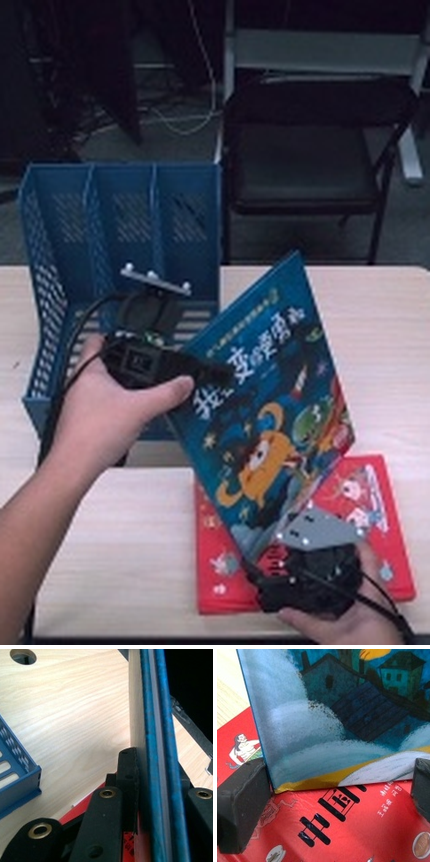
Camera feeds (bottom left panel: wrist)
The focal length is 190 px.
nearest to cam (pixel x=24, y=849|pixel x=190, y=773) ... Pixel x=24, y=849
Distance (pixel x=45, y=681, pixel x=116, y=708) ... 16 cm
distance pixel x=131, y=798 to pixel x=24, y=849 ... 4 cm
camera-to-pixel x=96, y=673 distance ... 47 cm
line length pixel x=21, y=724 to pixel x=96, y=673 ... 22 cm
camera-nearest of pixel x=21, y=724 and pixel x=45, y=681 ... Pixel x=21, y=724
